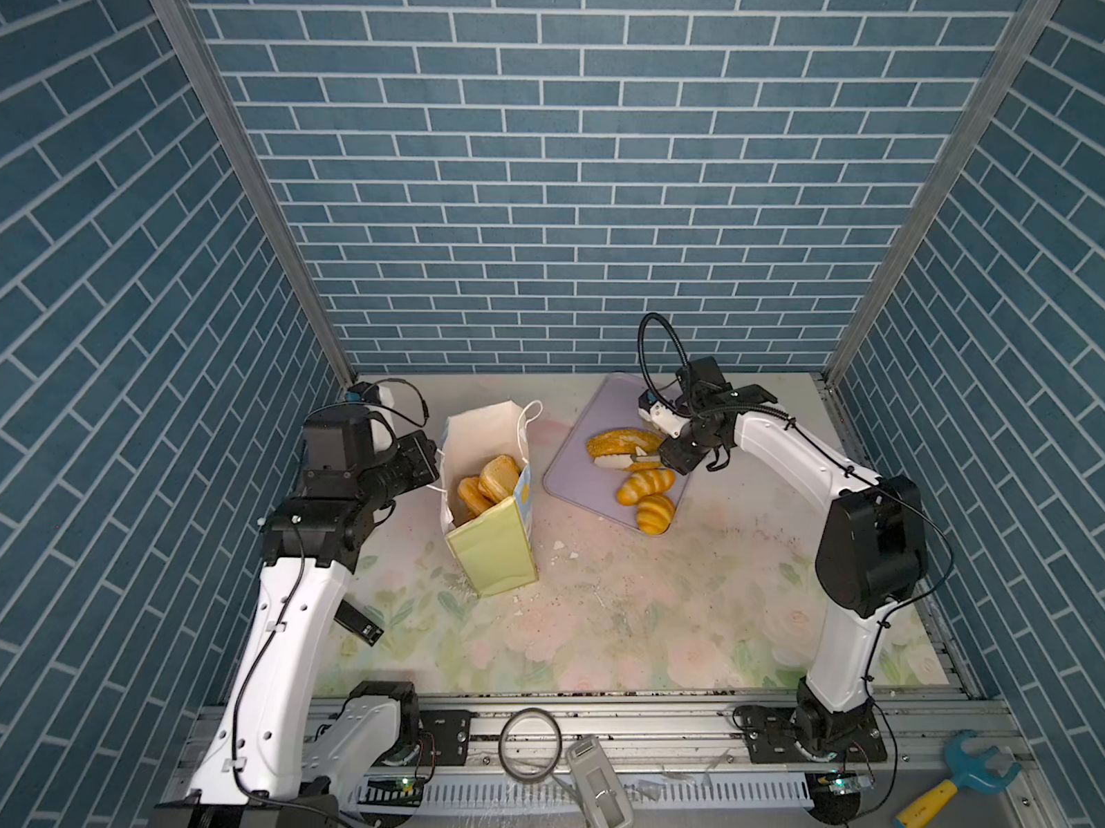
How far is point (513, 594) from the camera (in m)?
0.893
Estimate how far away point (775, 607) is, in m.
0.889
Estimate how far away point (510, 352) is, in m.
1.230
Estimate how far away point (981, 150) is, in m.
0.841
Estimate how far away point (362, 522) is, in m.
0.510
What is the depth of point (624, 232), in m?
0.993
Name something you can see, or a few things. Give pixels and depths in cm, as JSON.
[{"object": "triangular toast bread", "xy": [497, 481], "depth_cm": 82.3}, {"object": "twisted ring bread", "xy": [471, 500], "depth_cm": 83.4}, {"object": "paper bag with floral sides", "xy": [485, 464], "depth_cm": 85.1}, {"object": "blue yellow toy wrench", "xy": [976, 770], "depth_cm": 70.5}, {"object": "aluminium base rail", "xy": [665, 754], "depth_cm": 74.0}, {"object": "striped round roll", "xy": [655, 512], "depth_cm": 95.1}]
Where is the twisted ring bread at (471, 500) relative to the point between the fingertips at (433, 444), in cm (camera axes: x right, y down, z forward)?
3.7, 9.5, 9.6
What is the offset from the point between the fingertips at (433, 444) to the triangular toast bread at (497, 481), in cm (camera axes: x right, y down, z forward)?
8.1, 6.3, 8.5
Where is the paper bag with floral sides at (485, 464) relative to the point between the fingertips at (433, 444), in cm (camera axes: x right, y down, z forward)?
5.6, 3.9, 11.3
